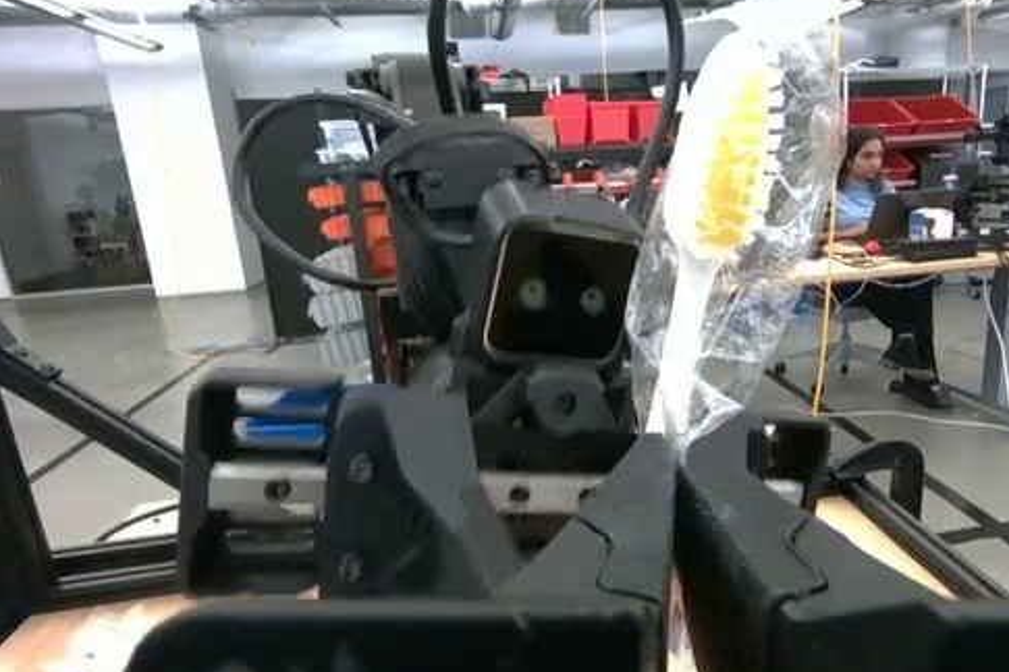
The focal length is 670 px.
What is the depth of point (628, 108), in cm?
207.9
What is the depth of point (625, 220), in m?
0.207
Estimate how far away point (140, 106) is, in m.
4.655
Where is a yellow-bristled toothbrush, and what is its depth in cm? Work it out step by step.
Position in the image: (723, 166)
Endpoints: (664, 223), (749, 244)
Apparent span = √((749 - 664)² + (244 - 223)²) = 88 px
True span ≈ 1.3 cm
Depth = focal length × true span / apparent span = 670 × 1.3 / 88 = 9.9 cm
